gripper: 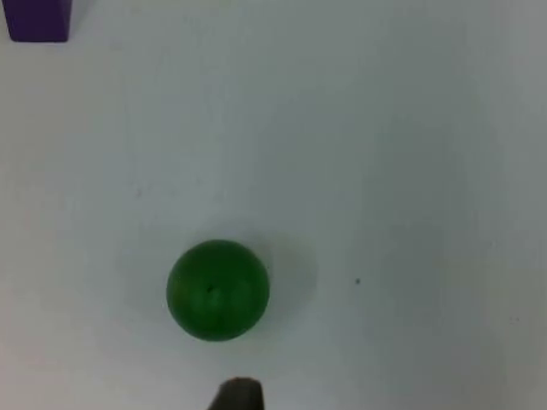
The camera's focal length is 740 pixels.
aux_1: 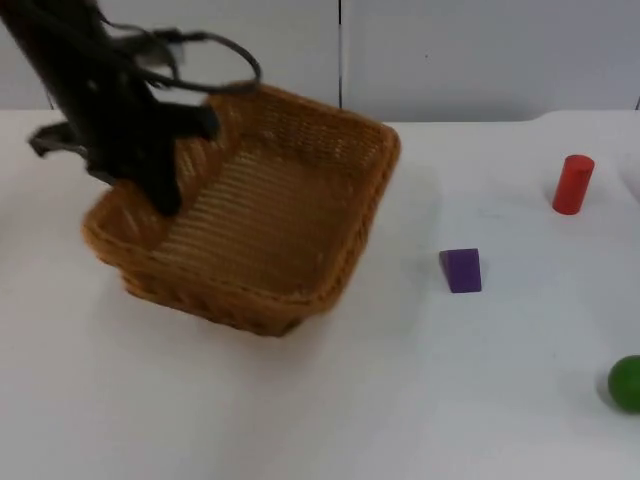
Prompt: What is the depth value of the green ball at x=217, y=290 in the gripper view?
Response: Roughly 309mm from the viewpoint.

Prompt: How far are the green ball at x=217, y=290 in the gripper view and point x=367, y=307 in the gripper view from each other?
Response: It comes to 75mm.

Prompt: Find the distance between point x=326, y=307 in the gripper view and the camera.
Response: Maybe 341mm.

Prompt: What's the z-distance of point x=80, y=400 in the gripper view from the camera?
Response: The camera is 337mm from point x=80, y=400 in the gripper view.

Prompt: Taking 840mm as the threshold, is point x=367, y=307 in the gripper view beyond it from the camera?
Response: no

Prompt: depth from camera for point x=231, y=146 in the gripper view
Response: Estimated at 364mm.

